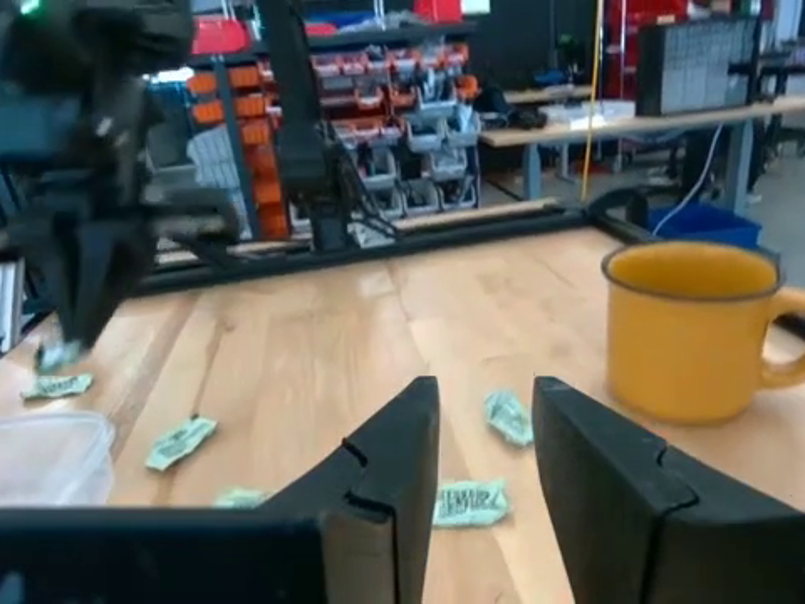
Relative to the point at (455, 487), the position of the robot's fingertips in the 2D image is higher.
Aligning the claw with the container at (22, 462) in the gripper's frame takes 30.1 centimeters to the left and 18.2 centimeters down.
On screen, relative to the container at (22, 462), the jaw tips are higher.
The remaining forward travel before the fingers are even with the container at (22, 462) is 22.1 centimeters.
